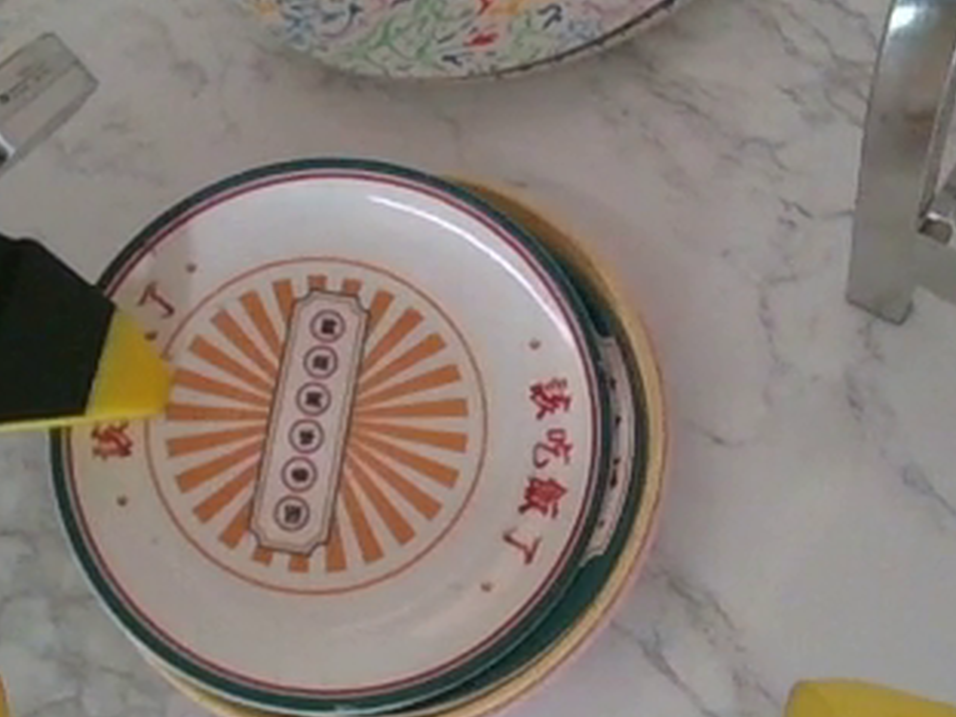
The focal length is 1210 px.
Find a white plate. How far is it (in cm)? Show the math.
Position in the image: (350, 507)
Edges: (262, 702), (415, 175)
Size in the image = √((415 − 262)² + (702 − 175)²) = 549 px
Physical size ≈ 17.7 cm
Depth = focal length × physical size ÷ size in the image = 1210 × 17.7 ÷ 549 = 39.0 cm
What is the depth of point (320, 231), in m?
0.417
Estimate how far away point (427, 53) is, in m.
0.496
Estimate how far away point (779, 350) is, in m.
0.412
